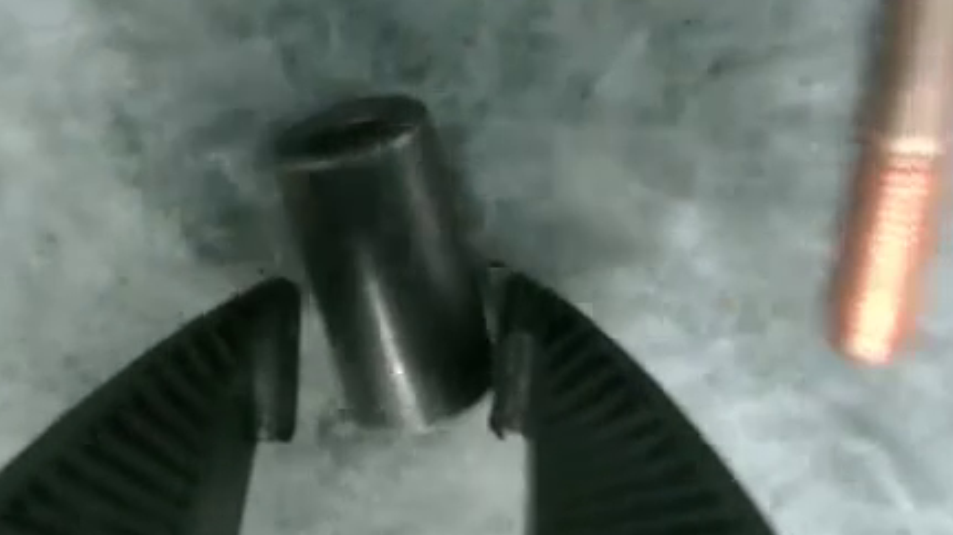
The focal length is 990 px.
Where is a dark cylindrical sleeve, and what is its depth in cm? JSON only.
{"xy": [379, 237], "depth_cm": 10.3}
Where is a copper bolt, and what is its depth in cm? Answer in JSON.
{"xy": [920, 38], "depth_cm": 11.0}
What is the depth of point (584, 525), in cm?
8.8
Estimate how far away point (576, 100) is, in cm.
11.5
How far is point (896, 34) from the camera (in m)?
0.113
